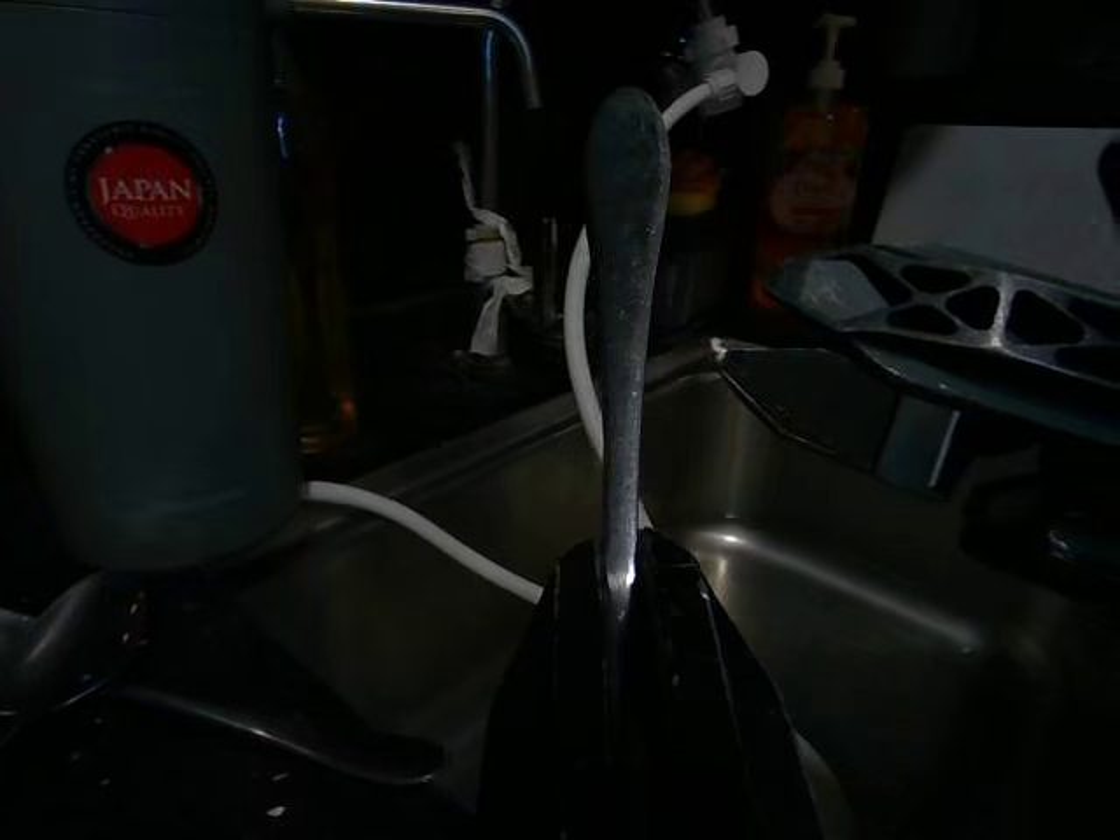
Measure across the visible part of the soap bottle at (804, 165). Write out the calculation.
Actual size ≈ 7.5 cm
Opposite edges: (776, 160), (857, 176)
Size in pixels = √((857 − 776)² + (176 − 160)²) = 83 px
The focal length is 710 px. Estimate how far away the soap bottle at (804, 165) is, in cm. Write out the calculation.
Depth = focal length × actual size ÷ size in pixels = 710 × 7.5 ÷ 83 = 64.2 cm
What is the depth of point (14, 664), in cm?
23.2
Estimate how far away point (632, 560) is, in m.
0.095
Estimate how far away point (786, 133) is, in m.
0.625
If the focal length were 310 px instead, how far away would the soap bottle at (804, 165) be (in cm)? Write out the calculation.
Depth = focal length × actual size ÷ size in pixels = 310 × 7.5 ÷ 83 = 28.0 cm
